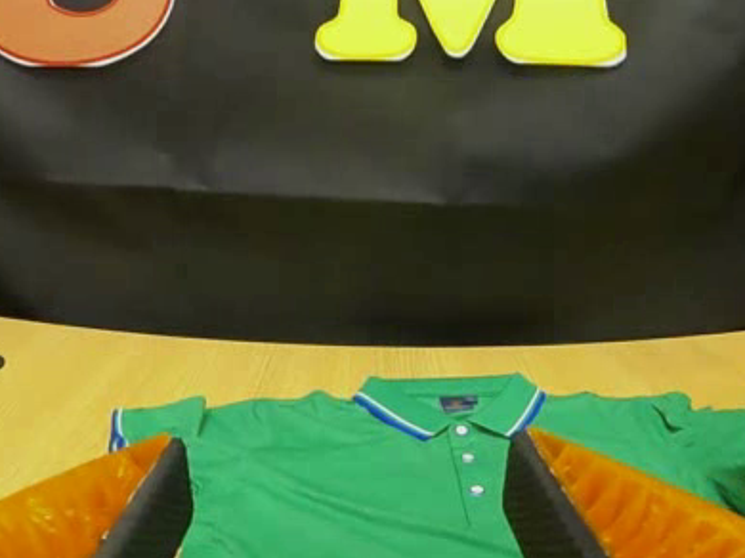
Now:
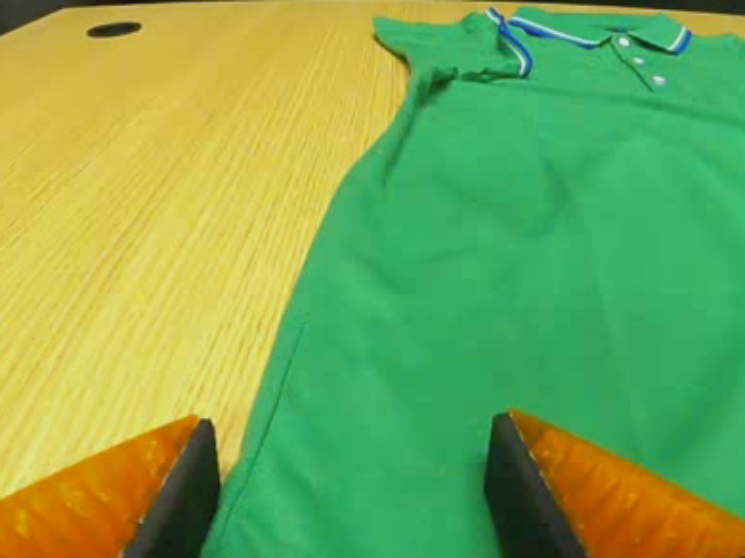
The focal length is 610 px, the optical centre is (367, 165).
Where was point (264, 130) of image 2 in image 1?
out of view
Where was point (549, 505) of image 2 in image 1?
on the gripper
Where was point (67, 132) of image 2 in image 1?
out of view
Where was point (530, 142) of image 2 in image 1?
out of view
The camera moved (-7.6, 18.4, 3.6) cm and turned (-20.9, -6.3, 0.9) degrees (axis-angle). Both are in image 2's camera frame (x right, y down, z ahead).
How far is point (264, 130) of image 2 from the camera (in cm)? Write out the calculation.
In image 1: out of view, so can't triangulate
Depth by eye ≈ 33.6 cm
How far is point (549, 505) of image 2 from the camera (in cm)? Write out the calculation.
In image 1: it moves with the camera, so can't triangulate
Depth by eye ≈ 10.1 cm
